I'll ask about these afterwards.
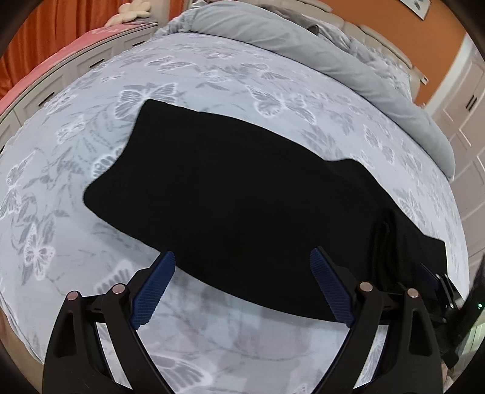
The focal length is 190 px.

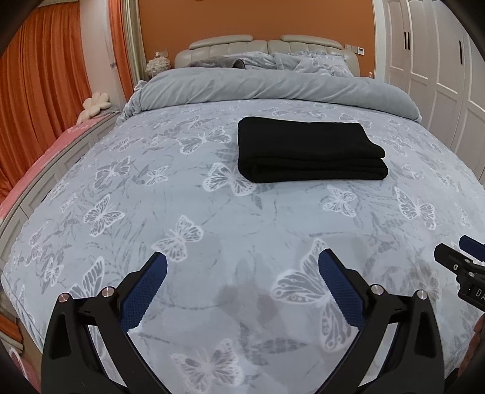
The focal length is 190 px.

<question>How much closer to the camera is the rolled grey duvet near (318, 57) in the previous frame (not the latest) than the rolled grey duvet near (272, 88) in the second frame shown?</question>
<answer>20.7 centimetres</answer>
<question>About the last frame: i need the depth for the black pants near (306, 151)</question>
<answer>Approx. 29.9 centimetres</answer>
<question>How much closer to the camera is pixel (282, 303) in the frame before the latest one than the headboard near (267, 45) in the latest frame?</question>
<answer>118.4 centimetres</answer>
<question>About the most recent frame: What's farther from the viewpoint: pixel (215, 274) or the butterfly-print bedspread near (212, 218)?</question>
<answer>The butterfly-print bedspread near (212, 218)</answer>
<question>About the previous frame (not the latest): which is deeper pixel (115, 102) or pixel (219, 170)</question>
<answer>Pixel (115, 102)</answer>
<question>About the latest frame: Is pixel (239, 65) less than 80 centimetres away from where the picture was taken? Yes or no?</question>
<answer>No</answer>
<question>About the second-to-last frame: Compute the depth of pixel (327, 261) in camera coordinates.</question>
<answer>Approx. 9.3 centimetres</answer>
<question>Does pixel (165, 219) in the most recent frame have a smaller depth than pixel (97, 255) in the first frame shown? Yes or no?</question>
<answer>No</answer>
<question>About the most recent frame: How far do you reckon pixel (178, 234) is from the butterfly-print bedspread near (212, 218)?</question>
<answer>Approx. 5.4 centimetres</answer>
